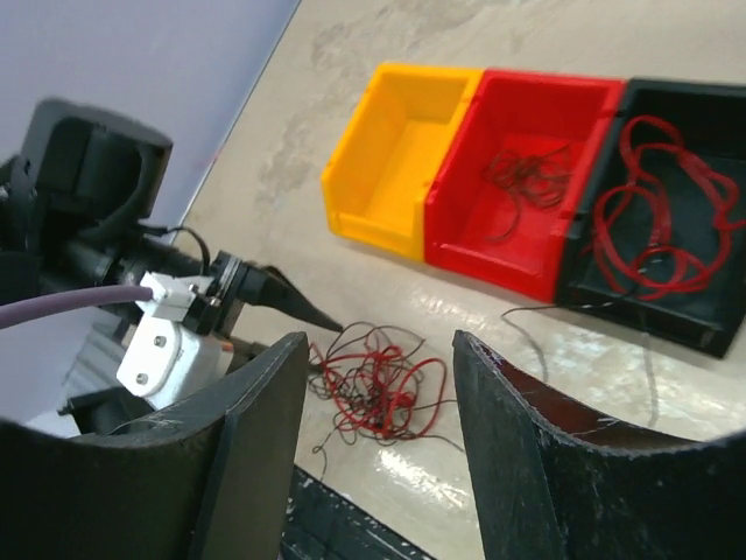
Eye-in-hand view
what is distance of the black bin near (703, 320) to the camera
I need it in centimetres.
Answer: About 30.8 centimetres.
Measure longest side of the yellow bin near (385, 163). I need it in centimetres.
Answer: Around 17.9 centimetres, longest side.
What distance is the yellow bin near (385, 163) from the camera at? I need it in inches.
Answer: I'd say 20.4 inches.
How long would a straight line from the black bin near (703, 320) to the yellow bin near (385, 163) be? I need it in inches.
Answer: Just about 13.5 inches.
